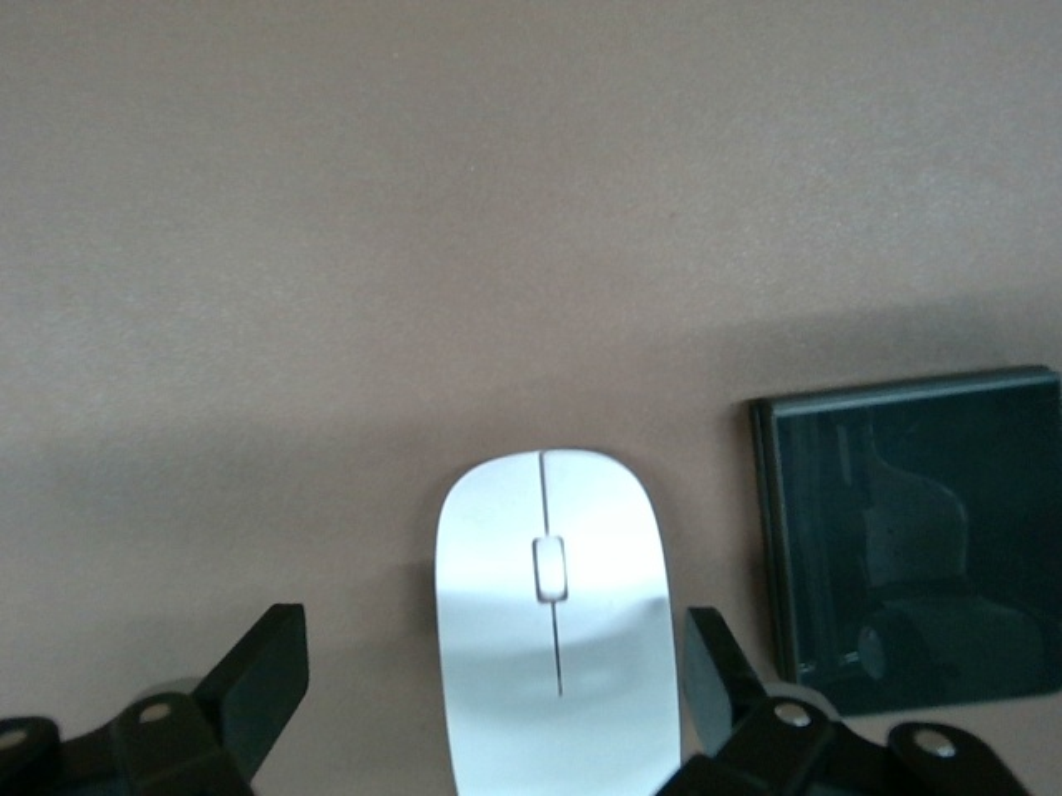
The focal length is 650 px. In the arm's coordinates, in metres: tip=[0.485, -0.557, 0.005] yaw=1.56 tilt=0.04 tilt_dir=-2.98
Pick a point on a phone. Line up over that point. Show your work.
Phone: at (913, 534)
Spot straight below the gripper: (495, 648)
Gap right in the picture ≈ 0.107 m
Gap up in the picture ≈ 0.027 m
Picture right, in the arm's axes = (cos(yaw), sin(yaw)) = (cos(1.56), sin(1.56)) = (0.011, 1.000)
Picture up, in the arm's axes = (-sin(yaw), cos(yaw)) = (-1.000, 0.011)
Move = gap right × picture right + gap up × picture up = 0.107 × (0.011, 1.000) + 0.027 × (-1.000, 0.011) = (-0.026, 0.107) m
New position = tip + move = (0.485, -0.557) + (-0.026, 0.107) = (0.459, -0.450) m
Length of the move = √((-0.026)² + 0.107²) = 0.110 m
Lined up to begin with (within 0.02 m)? 0.110 ≥ 0.02, so no
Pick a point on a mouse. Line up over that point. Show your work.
Mouse: at (558, 622)
Spot straight below the gripper: (495, 648)
Gap right in the picture ≈ 0.016 m
Gap up in the picture ≈ 0.011 m
Picture right, in the arm's axes = (cos(yaw), sin(yaw)) = (cos(1.56), sin(1.56)) = (0.011, 1.000)
Picture up, in the arm's axes = (-sin(yaw), cos(yaw)) = (-1.000, 0.011)
Move = gap right × picture right + gap up × picture up = 0.016 × (0.011, 1.000) + 0.011 × (-1.000, 0.011) = (-0.011, 0.016) m
New position = tip + move = (0.485, -0.557) + (-0.011, 0.016) = (0.474, -0.541) m
Length of the move = √((-0.011)² + 0.016²) = 0.019 m
Lined up to begin with (within 0.02 m)? 0.019 < 0.02, so yes
